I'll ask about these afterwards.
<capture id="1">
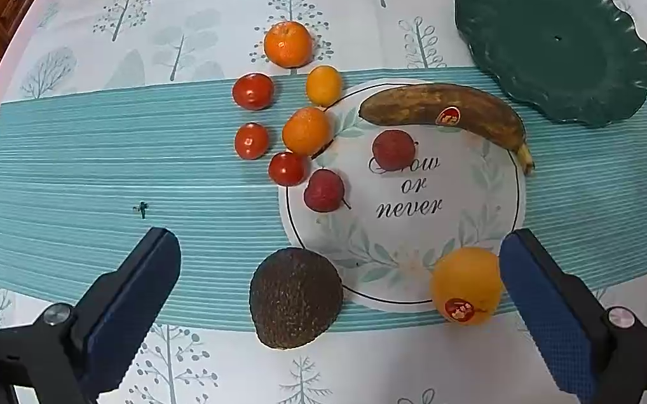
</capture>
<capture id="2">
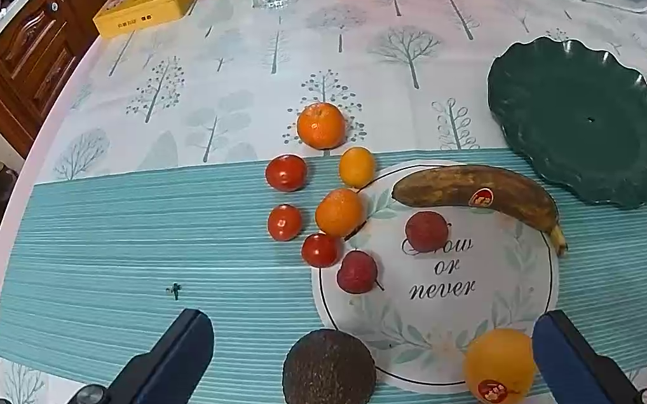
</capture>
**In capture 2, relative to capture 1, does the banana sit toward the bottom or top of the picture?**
bottom

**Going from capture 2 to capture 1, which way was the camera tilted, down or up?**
down

